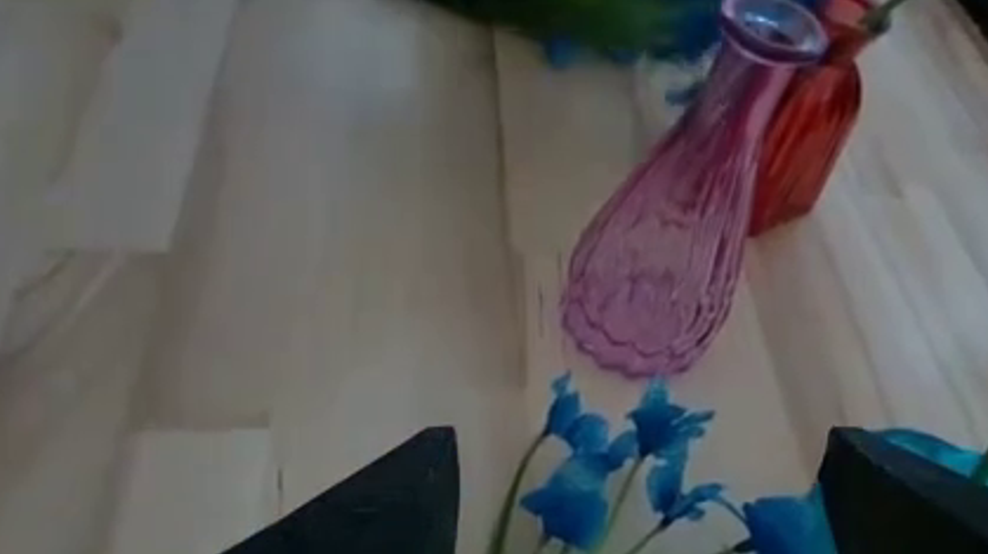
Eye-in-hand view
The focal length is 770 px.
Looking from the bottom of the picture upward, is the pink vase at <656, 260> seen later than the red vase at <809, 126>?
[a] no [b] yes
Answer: [a]
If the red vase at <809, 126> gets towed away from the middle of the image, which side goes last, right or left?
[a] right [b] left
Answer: [b]
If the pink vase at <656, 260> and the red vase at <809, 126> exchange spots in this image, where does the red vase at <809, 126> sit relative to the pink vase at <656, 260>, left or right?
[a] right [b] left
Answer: [b]
